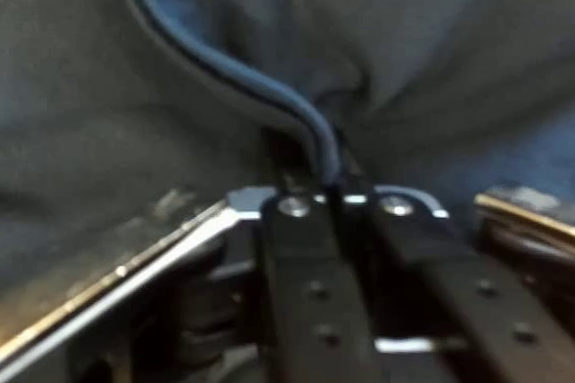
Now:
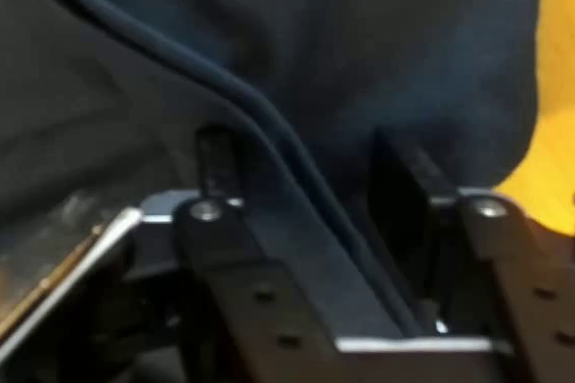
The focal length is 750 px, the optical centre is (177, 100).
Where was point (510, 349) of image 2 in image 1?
on the gripper
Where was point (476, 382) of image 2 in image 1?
on the gripper
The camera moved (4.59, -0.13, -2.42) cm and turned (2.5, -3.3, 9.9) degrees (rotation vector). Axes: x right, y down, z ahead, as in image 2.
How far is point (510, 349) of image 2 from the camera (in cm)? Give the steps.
Match in image 1: it moves with the camera, so can't triangulate
Depth ≈ 8.9 cm
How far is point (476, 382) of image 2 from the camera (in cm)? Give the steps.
Match in image 1: it moves with the camera, so can't triangulate
Depth ≈ 8.7 cm
